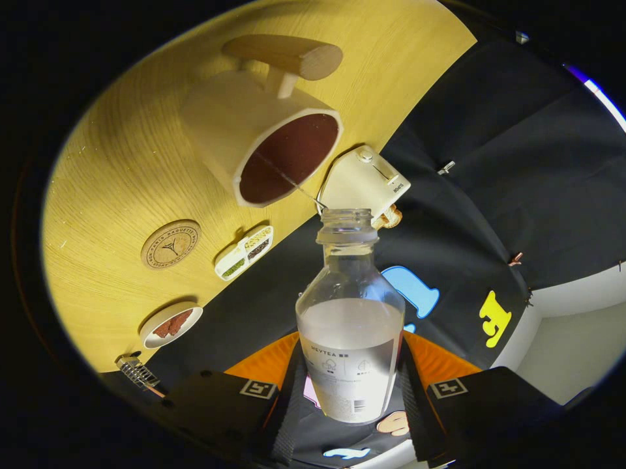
distance camera the white cup at (259, 140)
Options: 124mm | 85mm
Answer: 85mm
Estimate the camera's range to the small white appliance at (365, 183).
Options: 425mm | 873mm
Answer: 425mm
Can you tell if the white divided tray at (243, 253) is closer to the camera than the point at (492, 104)?
Options: Yes | No
Answer: Yes
How far from the camera would you say the point at (321, 364) is?
Options: 95mm | 67mm
Answer: 95mm
